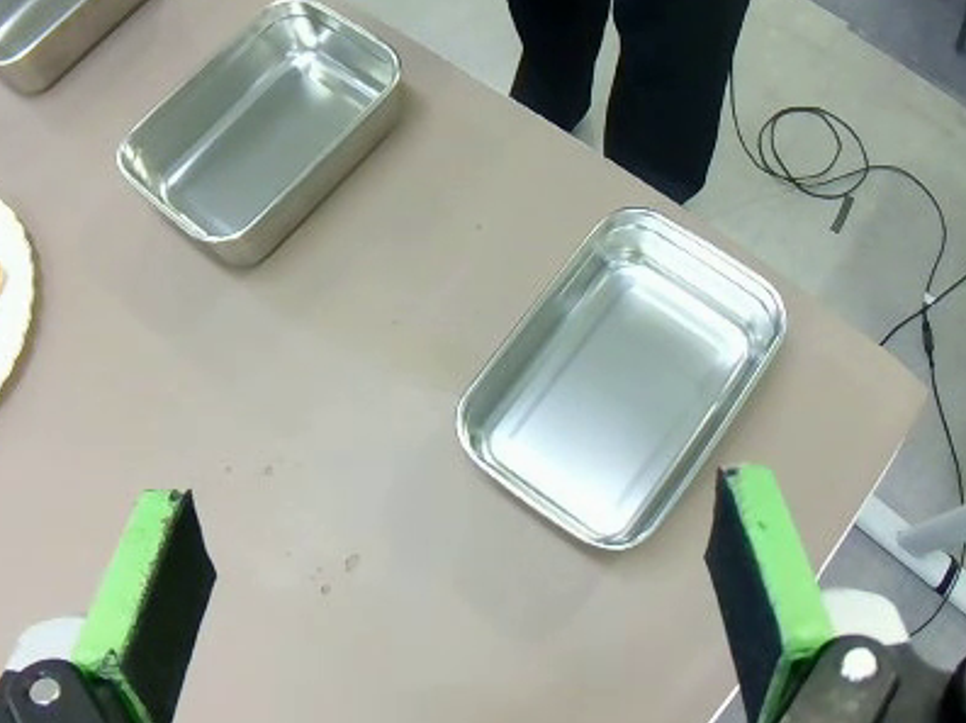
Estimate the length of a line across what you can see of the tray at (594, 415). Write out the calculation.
Actual size ≈ 13.7 cm
Edge pixels: (532, 309), (715, 442)
Apparent size = √((715 - 532)² + (442 - 309)²) = 226 px
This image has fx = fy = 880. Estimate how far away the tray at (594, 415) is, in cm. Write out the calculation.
Depth = focal length × actual size / apparent size = 880 × 13.7 / 226 = 53.3 cm
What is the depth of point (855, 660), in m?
0.088
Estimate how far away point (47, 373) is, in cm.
56.9
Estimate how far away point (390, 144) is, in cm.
61.2
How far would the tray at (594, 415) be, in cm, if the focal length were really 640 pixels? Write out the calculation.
Depth = focal length × actual size / apparent size = 640 × 13.7 / 226 = 38.8 cm
